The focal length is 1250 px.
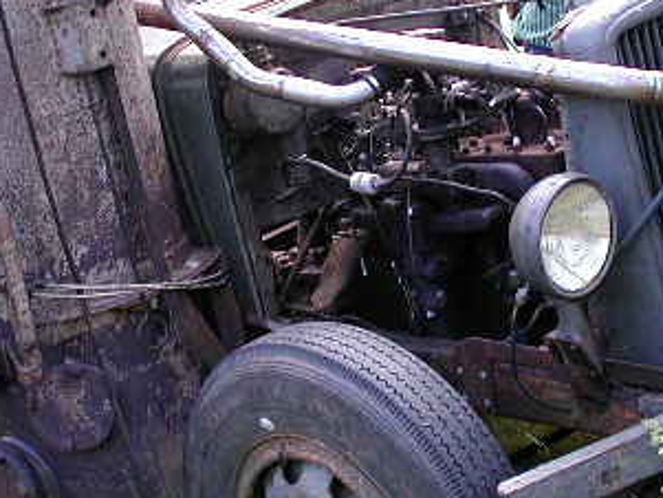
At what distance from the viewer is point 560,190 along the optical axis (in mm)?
2671

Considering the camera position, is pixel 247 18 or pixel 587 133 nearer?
pixel 587 133

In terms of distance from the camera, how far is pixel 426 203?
3438 mm

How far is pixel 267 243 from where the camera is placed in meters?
3.88

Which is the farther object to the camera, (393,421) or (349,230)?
(349,230)

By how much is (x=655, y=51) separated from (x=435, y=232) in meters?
0.81

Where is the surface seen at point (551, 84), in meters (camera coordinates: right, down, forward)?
(0.50, -0.38, 2.84)

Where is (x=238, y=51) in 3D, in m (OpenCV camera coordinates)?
(-0.25, -0.53, 3.33)

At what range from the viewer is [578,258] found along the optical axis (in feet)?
9.03

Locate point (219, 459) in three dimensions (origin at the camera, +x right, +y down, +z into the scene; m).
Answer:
(-0.27, 0.50, 3.04)

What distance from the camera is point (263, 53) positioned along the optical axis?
11.7 ft

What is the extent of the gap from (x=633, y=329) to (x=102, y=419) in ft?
4.86

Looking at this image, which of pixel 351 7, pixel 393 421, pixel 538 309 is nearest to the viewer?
pixel 393 421

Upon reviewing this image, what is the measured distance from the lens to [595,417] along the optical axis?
118 inches

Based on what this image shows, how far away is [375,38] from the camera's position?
319 cm

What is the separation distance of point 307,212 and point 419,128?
0.48m

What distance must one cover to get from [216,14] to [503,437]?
1.66 m

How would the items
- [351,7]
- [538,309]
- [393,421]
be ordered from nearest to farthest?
1. [393,421]
2. [538,309]
3. [351,7]

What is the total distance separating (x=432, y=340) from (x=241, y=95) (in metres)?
0.84

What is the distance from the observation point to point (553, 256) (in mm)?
2696

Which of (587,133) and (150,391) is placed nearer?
(587,133)

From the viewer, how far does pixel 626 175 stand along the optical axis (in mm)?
2852

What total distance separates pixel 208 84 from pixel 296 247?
23.8 inches
